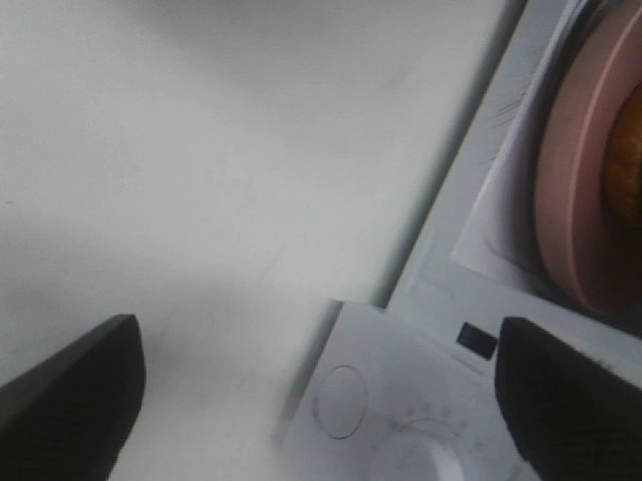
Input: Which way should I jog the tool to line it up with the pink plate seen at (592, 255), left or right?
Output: right
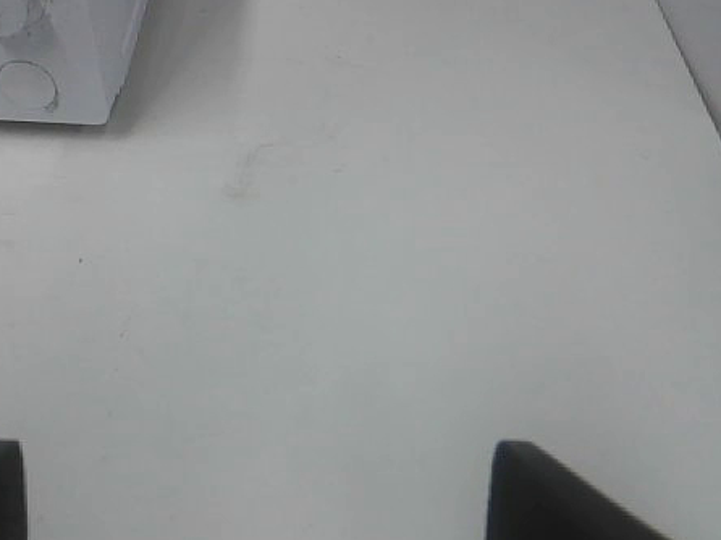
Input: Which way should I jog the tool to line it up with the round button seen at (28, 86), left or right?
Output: left
